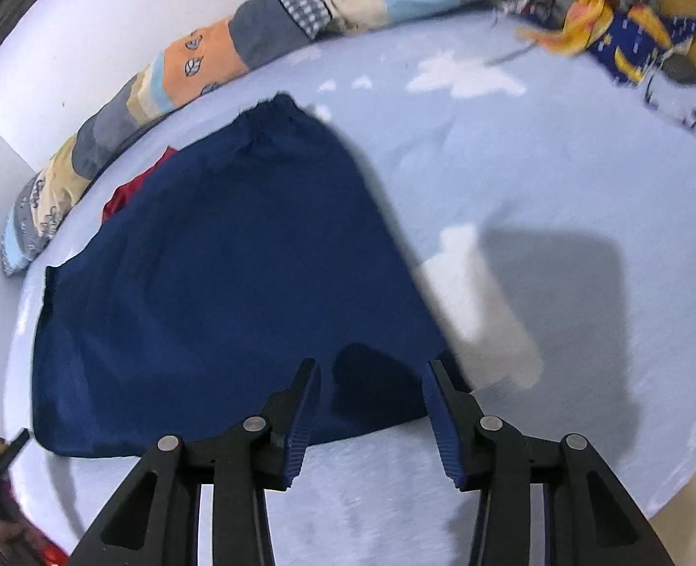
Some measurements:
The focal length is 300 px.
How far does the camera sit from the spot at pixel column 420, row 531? 114 mm
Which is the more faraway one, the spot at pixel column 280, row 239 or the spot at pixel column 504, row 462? the spot at pixel column 280, row 239
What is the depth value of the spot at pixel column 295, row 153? 239 mm
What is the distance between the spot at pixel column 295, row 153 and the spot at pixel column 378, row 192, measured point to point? 86 mm
